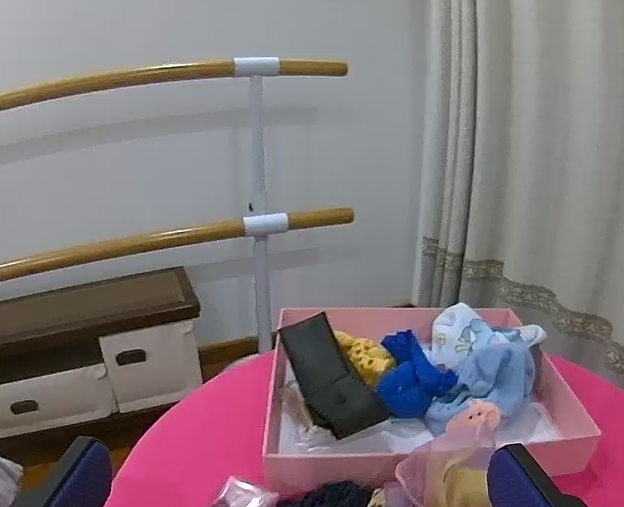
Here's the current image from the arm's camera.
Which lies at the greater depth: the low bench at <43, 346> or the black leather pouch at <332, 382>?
the low bench

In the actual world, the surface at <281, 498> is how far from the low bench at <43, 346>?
about 1116 millimetres

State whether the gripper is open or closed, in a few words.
The gripper is open.

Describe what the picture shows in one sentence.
A pink box holding a dark pouch and assorted cloth items sits on a round pink surface, with wooden rails along a white wall and a pale curtain behind it.

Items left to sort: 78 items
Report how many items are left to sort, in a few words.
78 items

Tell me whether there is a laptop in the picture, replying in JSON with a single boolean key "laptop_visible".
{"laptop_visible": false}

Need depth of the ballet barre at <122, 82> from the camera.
about 1063 millimetres

